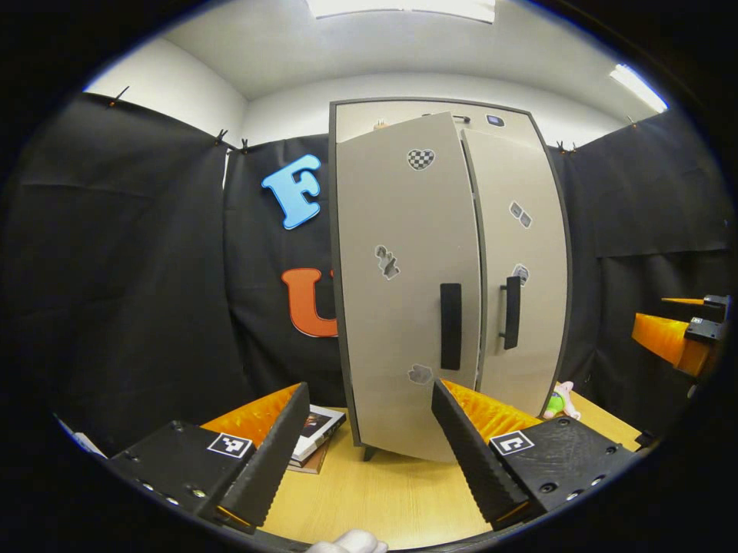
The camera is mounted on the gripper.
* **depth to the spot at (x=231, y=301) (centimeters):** 97.4
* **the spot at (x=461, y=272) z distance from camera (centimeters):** 36.2
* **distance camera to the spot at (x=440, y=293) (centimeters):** 38.1
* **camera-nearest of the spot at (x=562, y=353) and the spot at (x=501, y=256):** spot at (x=501, y=256)
